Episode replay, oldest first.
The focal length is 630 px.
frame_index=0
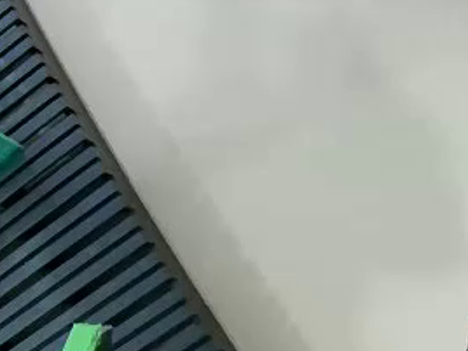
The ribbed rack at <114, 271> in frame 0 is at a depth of 23.6 centimeters.
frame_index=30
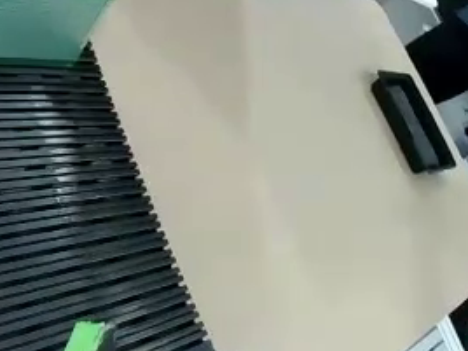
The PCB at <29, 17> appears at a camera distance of 44.8 centimeters.
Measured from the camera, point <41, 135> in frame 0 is 24.8 centimeters away.
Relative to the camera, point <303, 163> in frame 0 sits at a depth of 24.8 centimeters.
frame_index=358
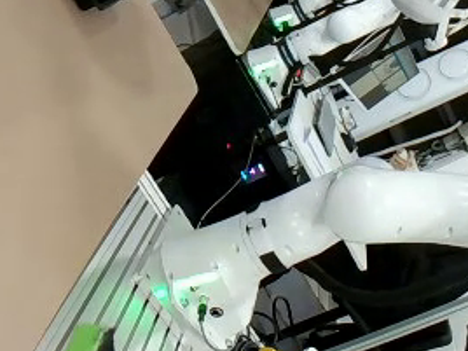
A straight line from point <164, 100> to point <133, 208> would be 19.6 centimeters long.
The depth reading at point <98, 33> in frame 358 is 83.3 centimeters.
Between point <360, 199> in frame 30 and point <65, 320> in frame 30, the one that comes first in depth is point <65, 320> in frame 30.
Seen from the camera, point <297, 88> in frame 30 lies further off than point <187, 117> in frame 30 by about 19.2 centimeters.
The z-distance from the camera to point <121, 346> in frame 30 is 42.4 centimeters.
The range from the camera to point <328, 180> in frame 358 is 93.7 centimeters.
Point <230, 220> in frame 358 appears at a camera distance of 100.4 centimeters.
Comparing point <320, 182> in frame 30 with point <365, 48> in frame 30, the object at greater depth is point <365, 48> in frame 30.
